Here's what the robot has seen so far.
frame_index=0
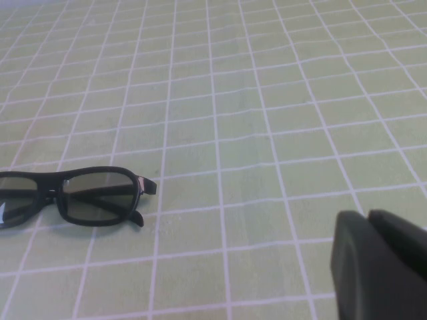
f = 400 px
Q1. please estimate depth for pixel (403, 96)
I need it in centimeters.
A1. 41 cm

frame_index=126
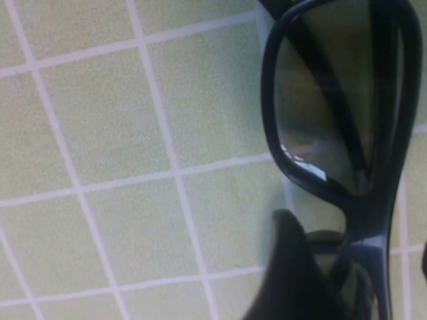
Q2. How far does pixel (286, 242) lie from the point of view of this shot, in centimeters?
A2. 10 cm

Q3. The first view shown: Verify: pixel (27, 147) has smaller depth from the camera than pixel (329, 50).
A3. Yes

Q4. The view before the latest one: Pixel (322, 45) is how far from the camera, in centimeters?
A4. 52 cm

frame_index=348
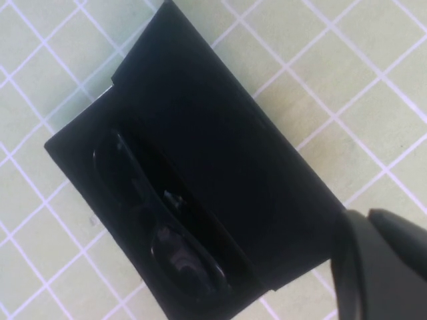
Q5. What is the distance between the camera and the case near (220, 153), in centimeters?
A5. 23 cm

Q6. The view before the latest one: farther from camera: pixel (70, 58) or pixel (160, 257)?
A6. Pixel (160, 257)

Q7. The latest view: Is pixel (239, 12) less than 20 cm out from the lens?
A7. No

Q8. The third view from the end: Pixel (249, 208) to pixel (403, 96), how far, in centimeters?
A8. 21 cm

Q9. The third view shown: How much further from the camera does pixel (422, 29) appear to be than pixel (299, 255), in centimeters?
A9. 5 cm

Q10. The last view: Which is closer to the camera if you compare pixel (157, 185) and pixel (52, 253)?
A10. Pixel (157, 185)

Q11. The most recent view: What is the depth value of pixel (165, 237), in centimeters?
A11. 25 cm

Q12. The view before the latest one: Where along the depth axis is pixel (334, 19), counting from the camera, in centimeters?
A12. 13 cm

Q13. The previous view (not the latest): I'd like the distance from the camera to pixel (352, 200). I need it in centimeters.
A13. 15 cm

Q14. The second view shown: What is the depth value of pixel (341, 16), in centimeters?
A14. 13 cm

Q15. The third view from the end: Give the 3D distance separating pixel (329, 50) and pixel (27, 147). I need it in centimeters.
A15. 37 cm

